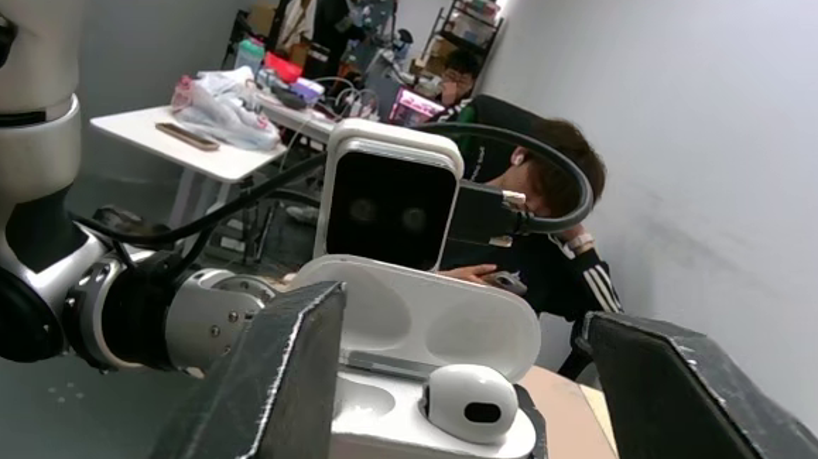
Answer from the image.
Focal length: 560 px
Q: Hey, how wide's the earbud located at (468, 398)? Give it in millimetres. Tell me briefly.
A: Something like 21 mm.
